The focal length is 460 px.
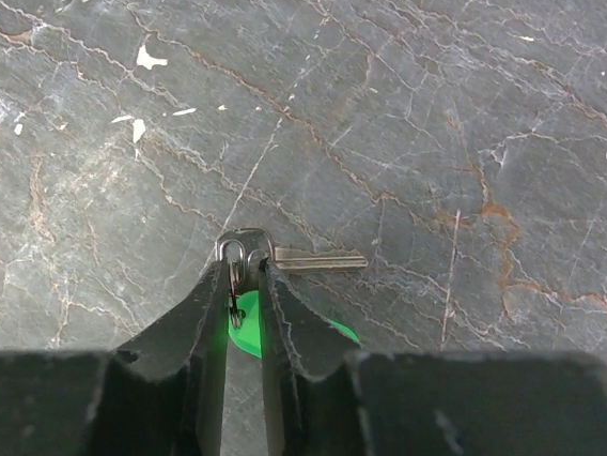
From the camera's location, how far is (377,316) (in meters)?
0.167

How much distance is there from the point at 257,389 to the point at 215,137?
3.52 inches

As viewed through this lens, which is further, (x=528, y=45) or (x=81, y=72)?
(x=528, y=45)

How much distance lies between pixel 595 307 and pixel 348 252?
3.56 inches

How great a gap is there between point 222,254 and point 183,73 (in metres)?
0.065

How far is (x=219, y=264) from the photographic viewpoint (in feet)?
0.455

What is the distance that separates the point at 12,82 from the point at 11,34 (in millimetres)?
17

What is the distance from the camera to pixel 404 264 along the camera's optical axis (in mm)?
168

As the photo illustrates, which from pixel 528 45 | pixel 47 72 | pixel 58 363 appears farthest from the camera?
pixel 528 45

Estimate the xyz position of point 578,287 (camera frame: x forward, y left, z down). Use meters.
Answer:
(0.176, -0.097, 0.021)

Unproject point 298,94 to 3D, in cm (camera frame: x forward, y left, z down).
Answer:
(16.2, 0.2, -4.7)

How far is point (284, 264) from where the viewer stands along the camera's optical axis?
0.162 m

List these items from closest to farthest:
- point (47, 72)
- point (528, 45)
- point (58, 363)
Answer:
point (58, 363)
point (47, 72)
point (528, 45)

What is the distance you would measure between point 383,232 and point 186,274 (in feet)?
0.231

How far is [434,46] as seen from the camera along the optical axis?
0.168 m

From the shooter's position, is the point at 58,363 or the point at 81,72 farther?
the point at 81,72

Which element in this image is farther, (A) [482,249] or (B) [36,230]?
(A) [482,249]

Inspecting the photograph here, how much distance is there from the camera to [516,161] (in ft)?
0.566

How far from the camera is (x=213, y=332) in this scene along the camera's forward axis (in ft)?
0.294

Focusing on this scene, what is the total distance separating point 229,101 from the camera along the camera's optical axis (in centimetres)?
15.9

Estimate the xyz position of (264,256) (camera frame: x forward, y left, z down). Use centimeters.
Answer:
(15.9, 1.4, 1.0)

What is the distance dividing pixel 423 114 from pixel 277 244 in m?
0.069

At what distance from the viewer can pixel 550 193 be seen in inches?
6.87
